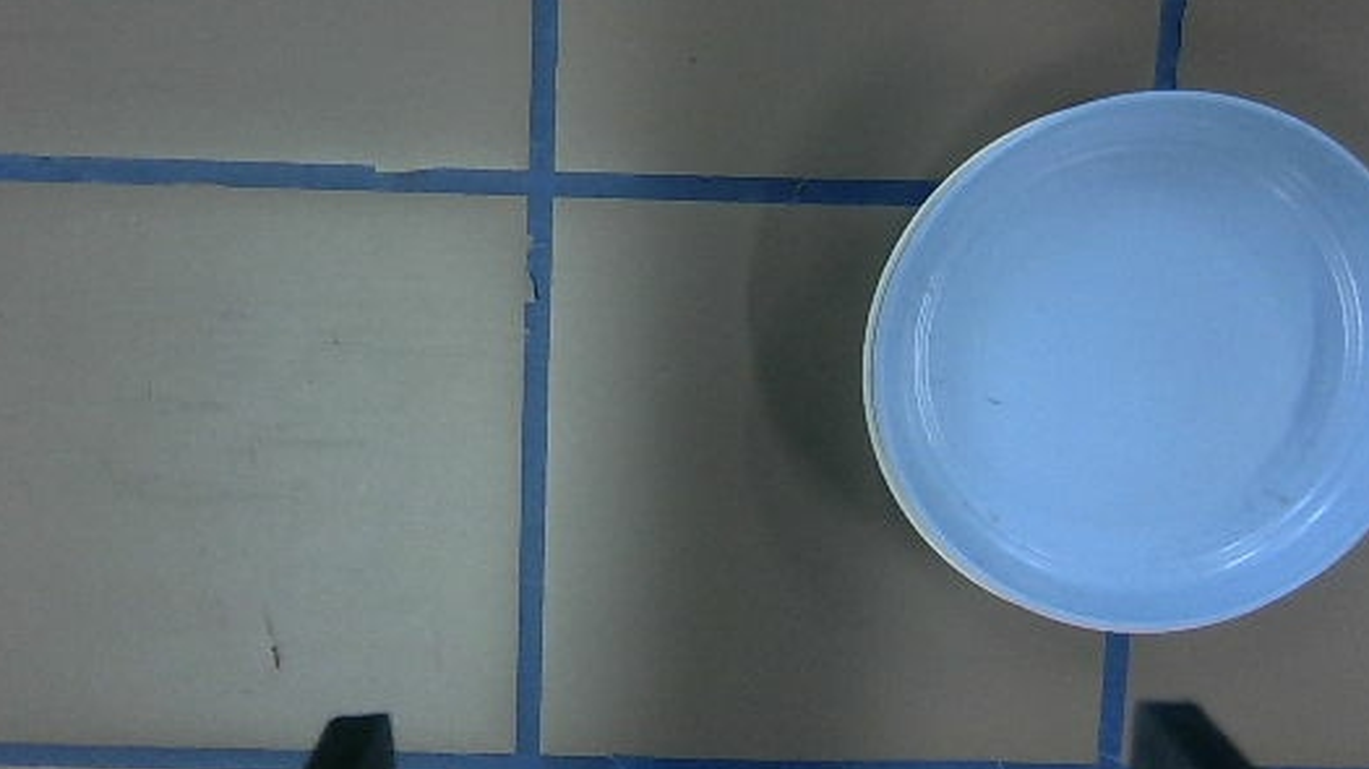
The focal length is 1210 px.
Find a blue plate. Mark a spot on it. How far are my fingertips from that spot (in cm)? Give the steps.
Where the fingertips would meet: pixel (755, 735), depth ≈ 16.0 cm
Blue plate: pixel (1151, 350), depth ≈ 48.0 cm
Forward = object depth - fingertip depth = 48.0 - 16.0 = 32.0 cm
Right of the fingertips ≈ 18.2 cm
Down from the fingertips ≈ -3.8 cm
Total distance = √(forward² + right² + down²) = √(32.0² + 18.2² + (-3.8)²) = 37.0 cm
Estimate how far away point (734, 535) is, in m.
0.490
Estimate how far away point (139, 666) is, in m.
0.491
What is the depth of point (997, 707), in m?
0.501
